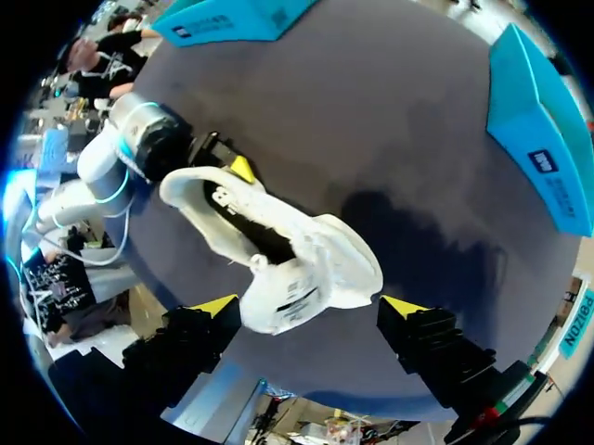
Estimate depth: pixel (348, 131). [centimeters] 24.3 centimeters.
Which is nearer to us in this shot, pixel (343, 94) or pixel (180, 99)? Pixel (343, 94).
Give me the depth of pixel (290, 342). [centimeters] 30.2 centimeters.
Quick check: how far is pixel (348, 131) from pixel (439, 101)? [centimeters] 16.7 centimeters.
